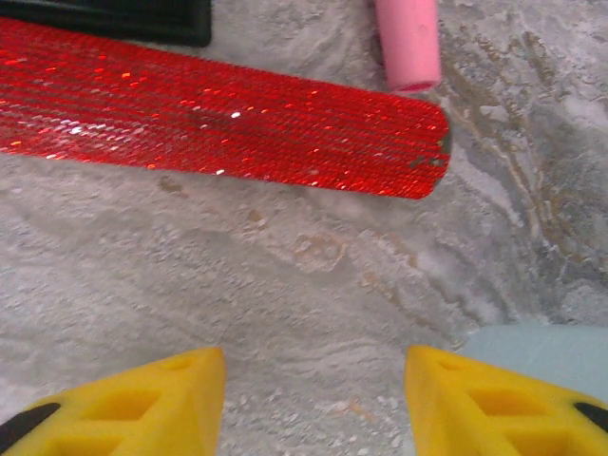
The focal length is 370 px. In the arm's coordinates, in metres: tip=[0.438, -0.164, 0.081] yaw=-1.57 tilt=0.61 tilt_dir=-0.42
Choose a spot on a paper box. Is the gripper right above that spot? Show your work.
Paper box: pixel (547, 353)
Spot straight below the gripper: (273, 331)
Gap right in the picture ~ 0.140 m
Gap up in the picture ~ -0.018 m
Picture right, in the arm's axes = (cos(yaw), sin(yaw)) = (cos(-1.57), sin(-1.57)) = (0.001, -1.000)
Picture up, in the arm's axes = (-sin(yaw), cos(yaw)) = (1.000, 0.001)
Move = gap right * picture right + gap up * picture up = 0.140 * (0.001, -1.000) + (-0.018) * (1.000, 0.001) = (-0.018, -0.140) m
Target = tip + move = (0.438, -0.164) + (-0.018, -0.140) = (0.420, -0.304) m
Length of the move = sqrt((-0.018)**2 + (-0.140)**2) = 0.141 m
Lined up (within 0.02 m)? 0.141 >= 0.02, so no
